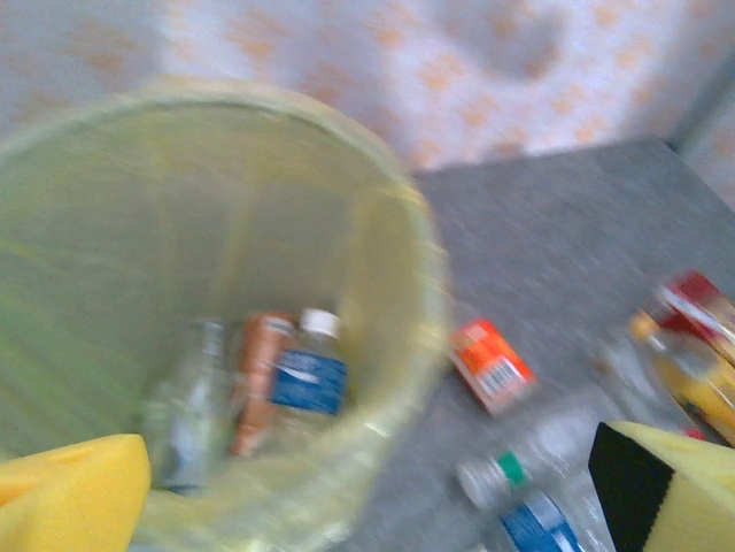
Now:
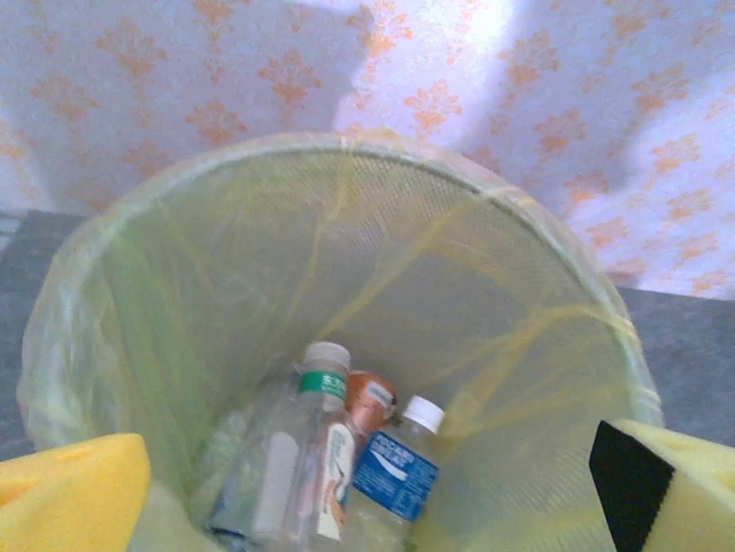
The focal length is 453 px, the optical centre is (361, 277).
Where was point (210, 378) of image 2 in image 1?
[118, 357]
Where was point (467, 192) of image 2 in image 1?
[266, 115]
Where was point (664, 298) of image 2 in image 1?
[553, 156]
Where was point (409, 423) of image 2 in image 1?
[311, 334]
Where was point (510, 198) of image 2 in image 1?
[303, 110]
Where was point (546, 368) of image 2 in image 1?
[380, 253]
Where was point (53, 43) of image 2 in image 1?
out of view
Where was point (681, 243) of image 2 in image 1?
[549, 99]
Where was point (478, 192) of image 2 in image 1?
[275, 112]
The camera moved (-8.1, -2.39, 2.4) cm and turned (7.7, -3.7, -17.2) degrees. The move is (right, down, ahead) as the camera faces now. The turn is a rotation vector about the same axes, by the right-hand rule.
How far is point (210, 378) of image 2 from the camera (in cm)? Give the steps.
Same point in image 1: (118, 357)
Lens distortion: small
With the camera's turn undone = (118, 357) rotated by (-7.7, 3.7, 17.2) degrees = (128, 345)
Shift in x = 128 - 210 = -82 px
Pixels from centre = 128 - 361 = -233 px
Depth = (focal length × move right - pixels from centre × move ahead) / shift = (453 × (-8.1) - (-233) × 2.4) / (-82) = (-3669.3 - (-559.2)) / (-82) = -3110.1 / (-82) = 37.9 cm
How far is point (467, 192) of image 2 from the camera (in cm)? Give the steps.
Same point in image 1: (266, 115)
Lens distortion: small
With the camera's turn undone = (266, 115) rotated by (-7.7, 3.7, 17.2) degrees = (340, 166)
Shift in x = 340 - 467 = -127 px
Pixels from centre = 340 - 361 = -21 px
Depth = (focal length × move right - pixels from centre × move ahead) / shift = (453 × (-8.1) - (-21) × 2.4) / (-127) = (-3669.3 - (-50.4)) / (-127) = -3618.9 / (-127) = 28.5 cm
